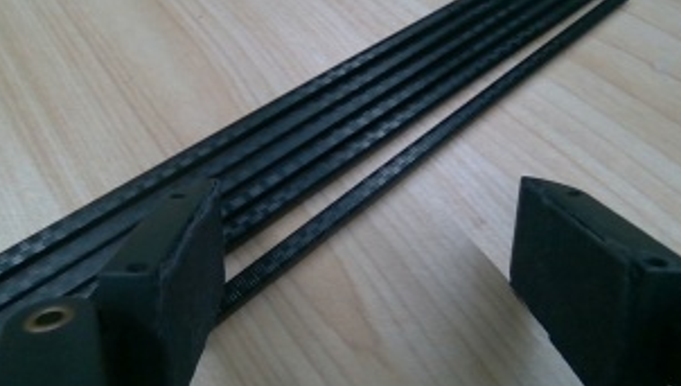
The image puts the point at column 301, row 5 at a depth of 14.9 centimetres.
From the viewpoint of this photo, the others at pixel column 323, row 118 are 12.7 centimetres away.
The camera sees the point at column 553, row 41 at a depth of 14.1 centimetres.
